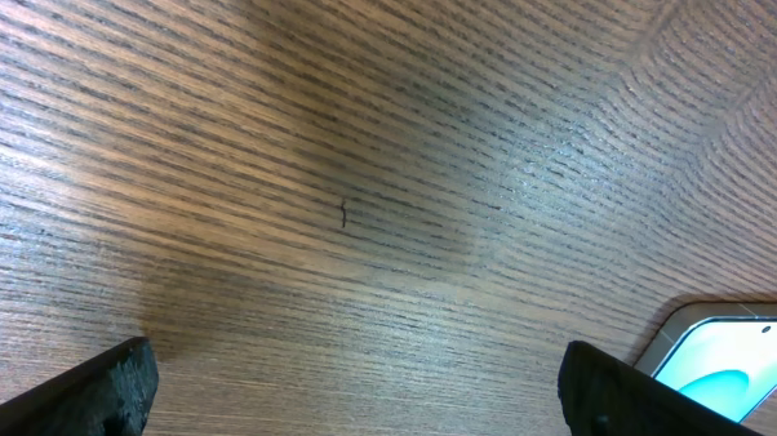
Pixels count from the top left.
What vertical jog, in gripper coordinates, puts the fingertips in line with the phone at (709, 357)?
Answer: down by 3.7 cm
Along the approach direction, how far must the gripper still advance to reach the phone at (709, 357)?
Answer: 3.7 cm
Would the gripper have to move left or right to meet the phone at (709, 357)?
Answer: right
